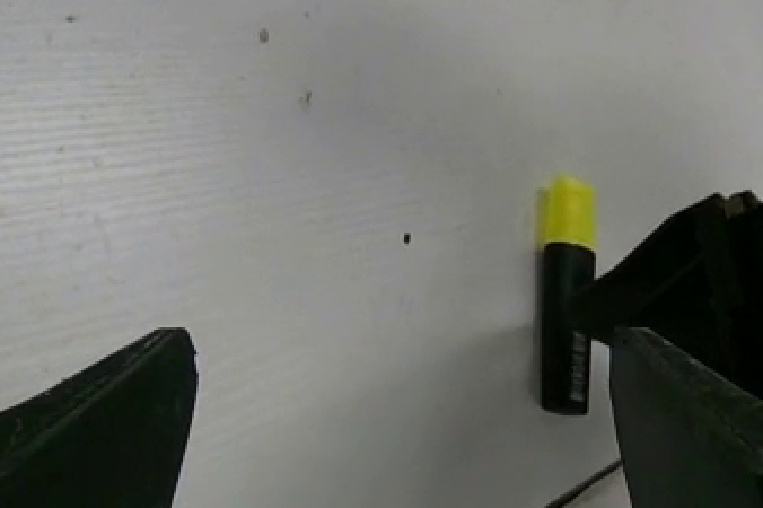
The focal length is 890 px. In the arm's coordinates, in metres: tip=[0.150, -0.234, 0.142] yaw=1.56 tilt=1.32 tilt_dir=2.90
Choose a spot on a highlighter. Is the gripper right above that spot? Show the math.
Highlighter: pixel (567, 213)
Where the gripper would land: (86, 434)
Offset right in the picture ≈ 0.194 m
Offset up in the picture ≈ 0.110 m
Picture right, in the arm's axes = (cos(yaw), sin(yaw)) = (cos(1.56), sin(1.56)) = (0.011, 1.000)
Picture up, in the arm's axes = (-sin(yaw), cos(yaw)) = (-1.000, 0.011)
Move = offset right × picture right + offset up × picture up = 0.194 × (0.011, 1.000) + 0.110 × (-1.000, 0.011) = (-0.108, 0.195) m
New position = tip + move = (0.150, -0.234) + (-0.108, 0.195) = (0.042, -0.039) m
Length of the move = √((-0.108)² + 0.195²) = 0.223 m
Lined up (within 0.02 m)? 0.223 ≥ 0.02, so no
